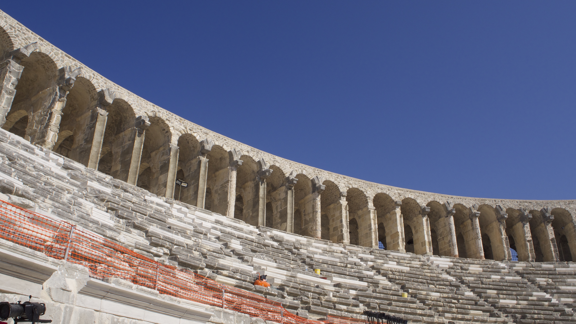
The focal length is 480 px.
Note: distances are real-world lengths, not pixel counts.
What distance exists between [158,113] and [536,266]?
2260 centimetres

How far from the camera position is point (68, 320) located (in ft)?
24.1

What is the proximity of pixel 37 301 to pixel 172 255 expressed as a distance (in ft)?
22.7

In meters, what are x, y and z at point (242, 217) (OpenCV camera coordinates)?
(-3.02, 3.64, 31.38)

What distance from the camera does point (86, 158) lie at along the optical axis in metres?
21.2

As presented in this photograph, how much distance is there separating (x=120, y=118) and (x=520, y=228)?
91.2ft

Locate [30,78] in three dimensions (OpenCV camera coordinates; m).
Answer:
(-11.50, -3.72, 21.30)

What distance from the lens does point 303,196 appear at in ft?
104

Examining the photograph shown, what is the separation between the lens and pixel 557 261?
30656 millimetres

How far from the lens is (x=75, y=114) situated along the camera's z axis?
23.2 m

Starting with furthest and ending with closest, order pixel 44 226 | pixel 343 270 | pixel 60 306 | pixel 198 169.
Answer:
pixel 198 169 > pixel 343 270 > pixel 44 226 > pixel 60 306

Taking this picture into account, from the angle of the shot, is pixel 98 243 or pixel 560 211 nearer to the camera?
pixel 98 243

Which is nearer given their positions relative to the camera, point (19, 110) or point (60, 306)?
point (60, 306)

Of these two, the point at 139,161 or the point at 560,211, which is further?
the point at 560,211

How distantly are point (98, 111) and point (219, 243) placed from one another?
918 centimetres

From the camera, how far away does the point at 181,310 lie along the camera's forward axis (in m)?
9.46

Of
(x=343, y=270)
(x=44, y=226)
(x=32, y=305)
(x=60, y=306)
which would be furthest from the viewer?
(x=343, y=270)

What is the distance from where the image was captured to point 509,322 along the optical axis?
18.9m

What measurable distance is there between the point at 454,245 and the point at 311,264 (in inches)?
627

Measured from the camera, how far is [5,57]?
19094 millimetres

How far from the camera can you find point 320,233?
98.5 feet

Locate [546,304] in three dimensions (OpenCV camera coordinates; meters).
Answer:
(11.40, 6.29, 21.02)

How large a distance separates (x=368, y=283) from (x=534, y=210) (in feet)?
66.8
